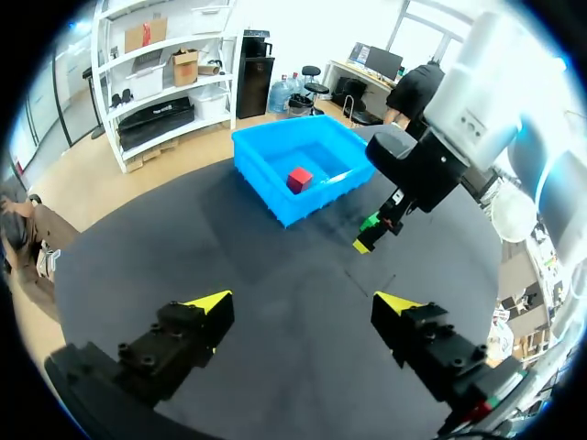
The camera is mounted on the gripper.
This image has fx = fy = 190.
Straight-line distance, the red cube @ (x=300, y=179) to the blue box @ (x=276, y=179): 7.0 cm.
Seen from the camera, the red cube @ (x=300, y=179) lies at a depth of 29.3 cm.
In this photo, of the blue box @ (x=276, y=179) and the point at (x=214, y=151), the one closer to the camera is the blue box @ (x=276, y=179).
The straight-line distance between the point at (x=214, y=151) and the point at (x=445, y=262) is 159.1 cm.
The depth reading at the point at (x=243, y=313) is 20.3 cm.
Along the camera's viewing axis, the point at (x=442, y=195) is 16.2 cm out.
